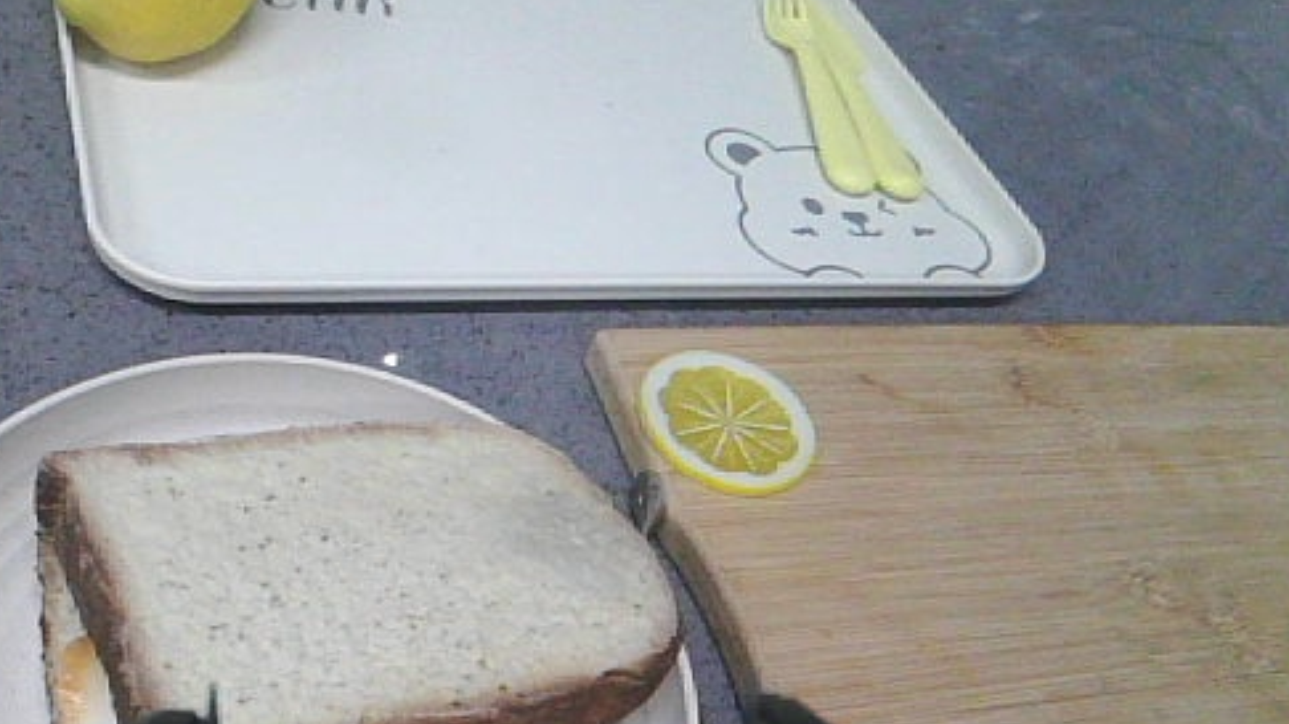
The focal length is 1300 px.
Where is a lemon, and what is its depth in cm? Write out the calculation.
Pixel: (720, 415)
Endpoints: (642, 380), (808, 463)
Size in the image = sqrt((808 - 642)^2 + (463 - 380)^2) = 186 px
Real size ≈ 5.8 cm
Distance = focal length * real size / size in the image = 1300 * 5.8 / 186 = 40.5 cm
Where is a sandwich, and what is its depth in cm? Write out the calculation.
Pixel: (420, 619)
Endpoints: (51, 698), (677, 635)
Size in the image = sqrt((677 - 51)^2 + (698 - 635)^2) = 629 px
Real size ≈ 14.5 cm
Distance = focal length * real size / size in the image = 1300 * 14.5 / 629 = 30.0 cm
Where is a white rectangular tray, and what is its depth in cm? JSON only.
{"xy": [507, 102], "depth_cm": 53.2}
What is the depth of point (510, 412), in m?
0.42
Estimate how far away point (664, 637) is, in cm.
31.3
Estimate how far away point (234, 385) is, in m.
0.37
